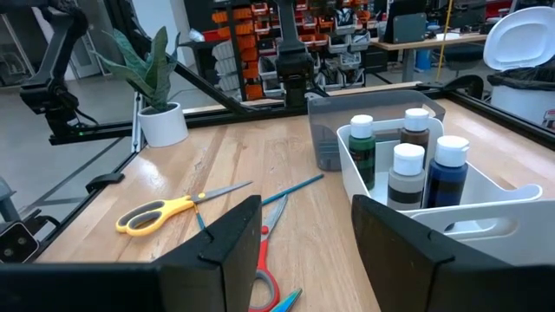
- the white cap at (452, 148) left-right relation to gripper: right
- the white cap at (452, 148) along-axis offset from fingertips: 6 inches
- gap fingertips the yellow scissors: 13 inches
